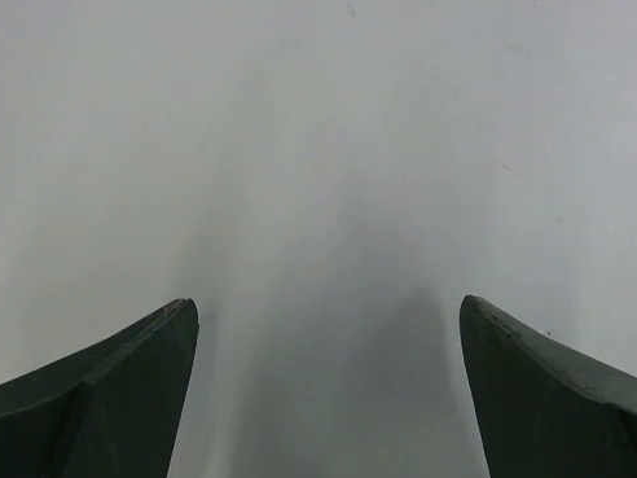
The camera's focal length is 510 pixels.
Question: Give the depth of the spot at pixel (558, 279) relative to the camera. (Unit: inches) Number only.
Answer: 6.6

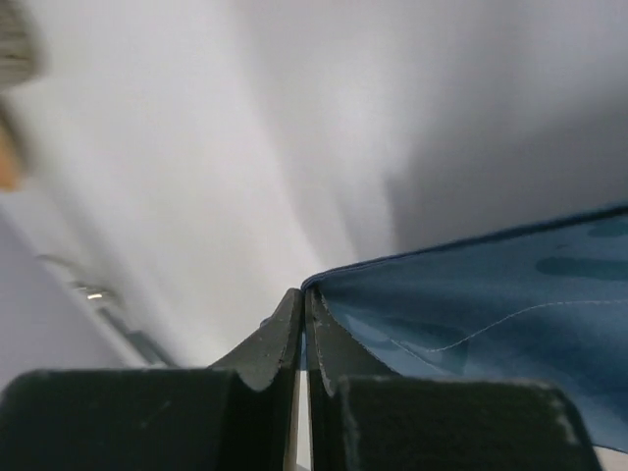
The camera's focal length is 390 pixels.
Question: Give the depth of the spot at pixel (386, 103) relative to the camera. (Unit: inches) Number only.
Answer: 5.4

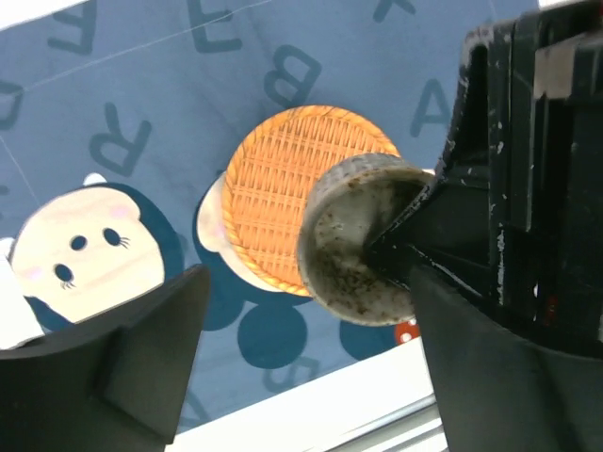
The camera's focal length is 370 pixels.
Question: Give the depth of the spot at pixel (321, 216) relative to the camera. (Unit: inches) Number only.
Answer: 5.6

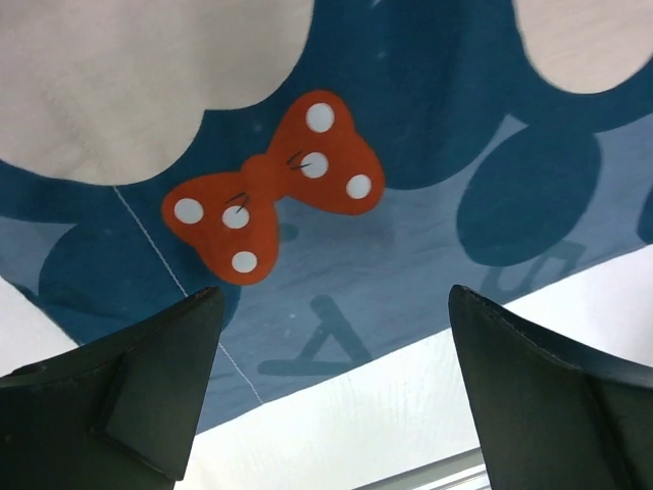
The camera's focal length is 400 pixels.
Question: Give the depth of the spot at pixel (49, 335) relative to the camera. (Unit: inches) Number only.
Answer: 5.9

